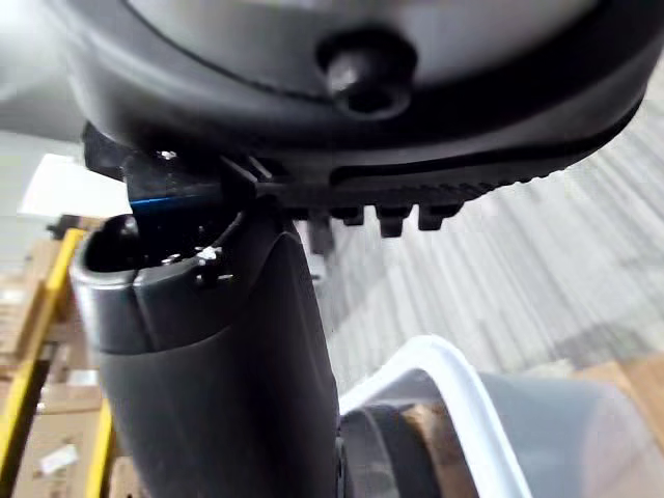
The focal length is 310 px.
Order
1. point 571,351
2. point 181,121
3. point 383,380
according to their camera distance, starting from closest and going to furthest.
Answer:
1. point 181,121
2. point 383,380
3. point 571,351

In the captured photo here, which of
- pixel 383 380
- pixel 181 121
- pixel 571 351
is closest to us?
pixel 181 121

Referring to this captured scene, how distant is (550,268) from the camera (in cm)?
68.2

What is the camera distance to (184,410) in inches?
2.14

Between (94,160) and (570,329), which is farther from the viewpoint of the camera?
(570,329)

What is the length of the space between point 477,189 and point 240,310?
0.061 metres

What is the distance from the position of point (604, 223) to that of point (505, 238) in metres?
0.202

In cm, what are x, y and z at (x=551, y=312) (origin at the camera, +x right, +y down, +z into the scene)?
(46.5, 12.8, 68.0)

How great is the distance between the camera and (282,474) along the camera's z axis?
6.8 centimetres

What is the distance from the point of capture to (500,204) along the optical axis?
78.7 cm

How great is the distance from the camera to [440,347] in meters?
0.246

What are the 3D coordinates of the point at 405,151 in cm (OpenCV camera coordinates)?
(1.3, -2.0, 6.1)

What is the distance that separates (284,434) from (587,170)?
78.5cm

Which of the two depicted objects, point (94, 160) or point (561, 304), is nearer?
point (94, 160)

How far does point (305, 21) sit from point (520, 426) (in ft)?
0.949

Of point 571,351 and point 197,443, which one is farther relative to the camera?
point 571,351

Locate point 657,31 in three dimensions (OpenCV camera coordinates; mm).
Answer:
(51, -35, 47)

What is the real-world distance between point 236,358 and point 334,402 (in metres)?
0.041

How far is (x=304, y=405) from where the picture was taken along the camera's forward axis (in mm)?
71

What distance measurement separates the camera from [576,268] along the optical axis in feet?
2.095

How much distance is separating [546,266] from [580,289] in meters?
0.081

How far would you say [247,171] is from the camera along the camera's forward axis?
0.208 ft

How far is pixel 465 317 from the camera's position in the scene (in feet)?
2.860
